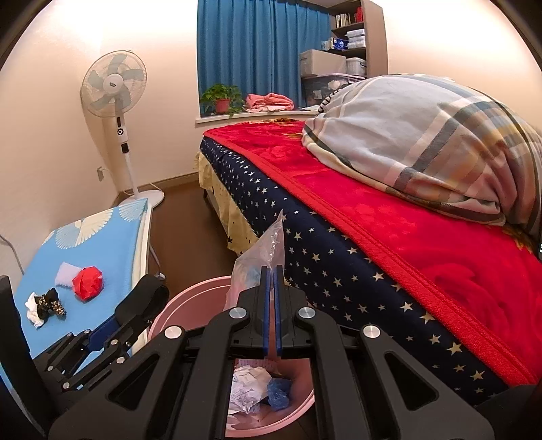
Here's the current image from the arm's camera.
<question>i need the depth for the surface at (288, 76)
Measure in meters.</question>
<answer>~2.029 meters.</answer>
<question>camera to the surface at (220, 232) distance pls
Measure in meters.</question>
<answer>~1.057 meters.</answer>
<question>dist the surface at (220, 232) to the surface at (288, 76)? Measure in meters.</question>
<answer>~2.090 meters.</answer>
